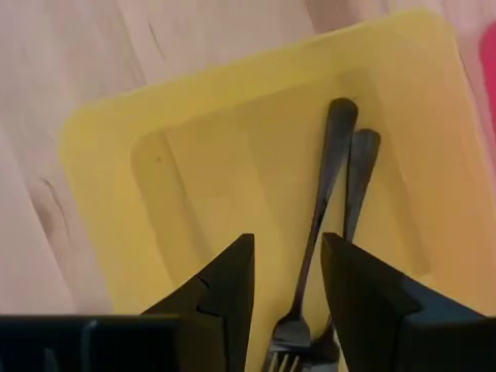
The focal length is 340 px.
Are you pointing at the dark fork at x=290, y=336 closely enough that the miss is under 2 inches? Yes or no? -> no
How much does the wrist need to advance for the fingertips to be even with the dark fork at x=290, y=336? -> ~2.9 inches
